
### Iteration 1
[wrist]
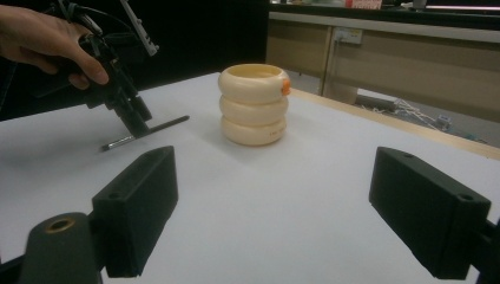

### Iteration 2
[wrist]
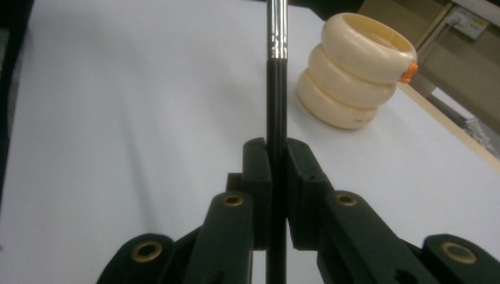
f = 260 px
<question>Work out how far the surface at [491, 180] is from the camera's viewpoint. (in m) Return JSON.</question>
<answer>{"answer_m": 0.321}</answer>
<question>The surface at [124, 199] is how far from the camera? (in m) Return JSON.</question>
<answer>{"answer_m": 0.175}</answer>
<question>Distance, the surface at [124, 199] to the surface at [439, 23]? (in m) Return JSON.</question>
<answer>{"answer_m": 1.591}</answer>
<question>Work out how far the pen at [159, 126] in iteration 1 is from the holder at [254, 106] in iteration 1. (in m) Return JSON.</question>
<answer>{"answer_m": 0.173}</answer>
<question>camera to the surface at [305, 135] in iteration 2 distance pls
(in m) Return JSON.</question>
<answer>{"answer_m": 0.273}</answer>
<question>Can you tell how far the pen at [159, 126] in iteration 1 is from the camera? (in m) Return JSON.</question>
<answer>{"answer_m": 0.420}</answer>
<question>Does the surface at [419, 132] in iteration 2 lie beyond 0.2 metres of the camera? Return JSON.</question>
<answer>{"answer": true}</answer>
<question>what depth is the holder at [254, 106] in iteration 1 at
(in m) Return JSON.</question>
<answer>{"answer_m": 0.341}</answer>
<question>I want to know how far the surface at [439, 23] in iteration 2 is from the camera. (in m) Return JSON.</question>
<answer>{"answer_m": 1.236}</answer>
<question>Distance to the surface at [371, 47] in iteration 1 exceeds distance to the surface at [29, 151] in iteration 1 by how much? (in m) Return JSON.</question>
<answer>{"answer_m": 1.086}</answer>
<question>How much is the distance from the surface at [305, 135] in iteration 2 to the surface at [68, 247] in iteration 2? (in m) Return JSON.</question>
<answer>{"answer_m": 0.218}</answer>
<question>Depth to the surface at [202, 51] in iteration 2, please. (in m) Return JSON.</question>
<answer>{"answer_m": 0.323}</answer>
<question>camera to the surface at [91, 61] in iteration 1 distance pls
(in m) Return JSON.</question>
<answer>{"answer_m": 0.288}</answer>
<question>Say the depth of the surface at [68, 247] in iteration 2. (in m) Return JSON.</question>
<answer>{"answer_m": 0.148}</answer>
